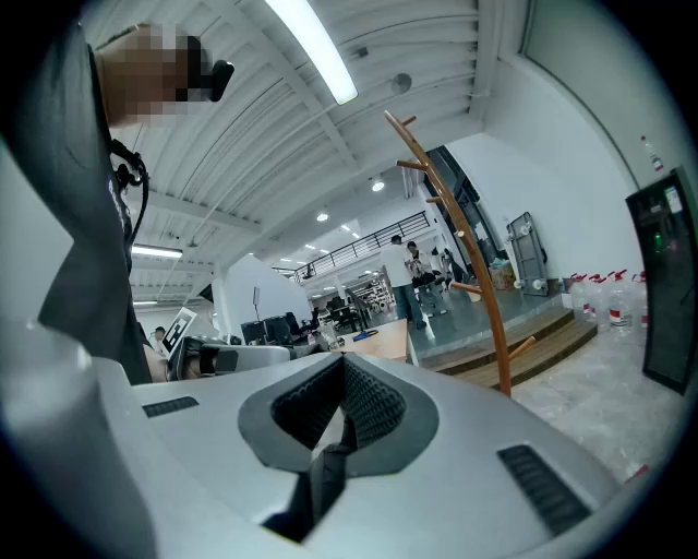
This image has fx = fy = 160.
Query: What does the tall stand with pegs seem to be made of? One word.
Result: Wood
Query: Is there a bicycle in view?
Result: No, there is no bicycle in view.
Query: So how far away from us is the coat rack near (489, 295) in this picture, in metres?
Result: Roughly 0.35 meters.
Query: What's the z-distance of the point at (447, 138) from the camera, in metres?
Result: Roughly 1.61 meters.
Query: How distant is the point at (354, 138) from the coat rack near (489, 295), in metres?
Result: Roughly 2.18 meters.
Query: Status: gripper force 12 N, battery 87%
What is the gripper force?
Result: The gripper force is 12 N.
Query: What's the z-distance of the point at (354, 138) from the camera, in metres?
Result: Roughly 1.65 meters.
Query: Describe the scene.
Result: A fisheye view shows a bright indoor workspace with white walls, a white ribbed ceiling and long lights. A person in dark clothing stands close by on the left, and other people are in the background near some steps. A wooden stand with pegs, large clear bottles and a dark cabinet are on the right.
